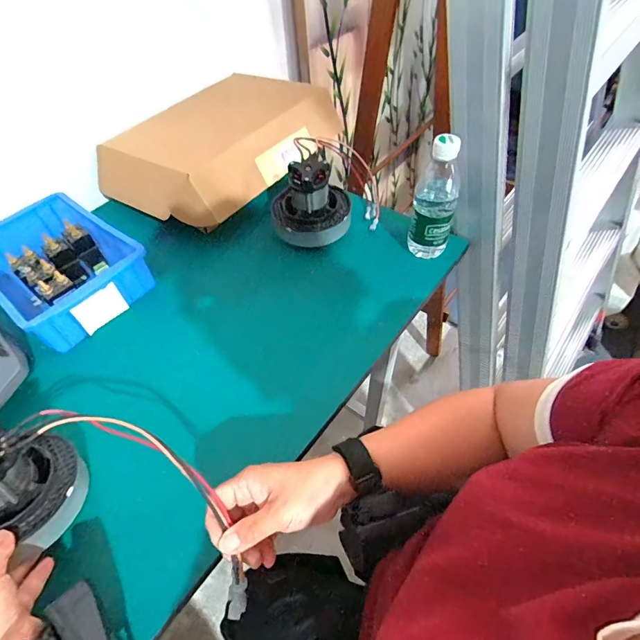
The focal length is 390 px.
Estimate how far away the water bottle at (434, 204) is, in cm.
55.9
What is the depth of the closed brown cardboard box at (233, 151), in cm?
72.6
